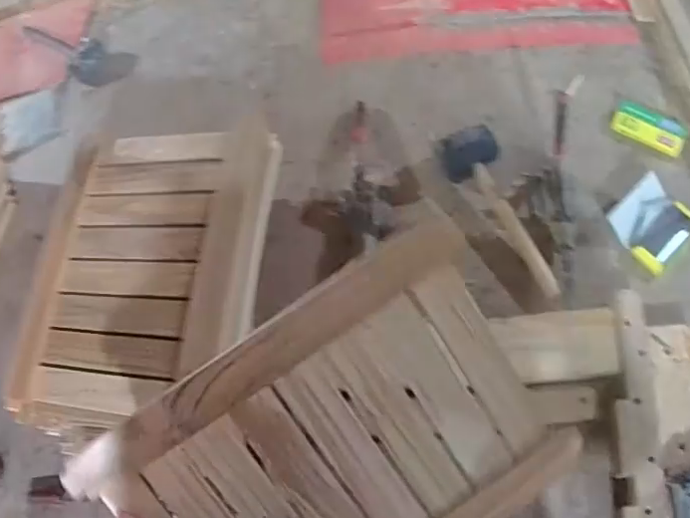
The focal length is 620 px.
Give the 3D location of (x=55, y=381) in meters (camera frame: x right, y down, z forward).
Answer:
(-0.373, 0.156, 0.718)

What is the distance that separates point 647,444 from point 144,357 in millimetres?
643

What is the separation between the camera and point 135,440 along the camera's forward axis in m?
0.53

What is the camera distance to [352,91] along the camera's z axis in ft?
3.61

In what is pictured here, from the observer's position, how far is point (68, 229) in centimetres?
81.4

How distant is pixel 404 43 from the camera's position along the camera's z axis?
114.7cm

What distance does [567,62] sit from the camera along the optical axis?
1.05 meters

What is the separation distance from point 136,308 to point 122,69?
73.4 centimetres

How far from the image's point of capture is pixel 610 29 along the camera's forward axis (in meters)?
1.08

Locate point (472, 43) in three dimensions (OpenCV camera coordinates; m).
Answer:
(0.248, -0.419, 1.123)

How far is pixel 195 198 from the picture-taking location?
790 mm

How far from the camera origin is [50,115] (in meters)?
1.19

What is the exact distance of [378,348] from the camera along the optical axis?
56.3 cm

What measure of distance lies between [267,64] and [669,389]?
35.85 inches

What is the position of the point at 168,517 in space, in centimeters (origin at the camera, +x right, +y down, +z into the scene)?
(-17.1, 24.8, 53.8)
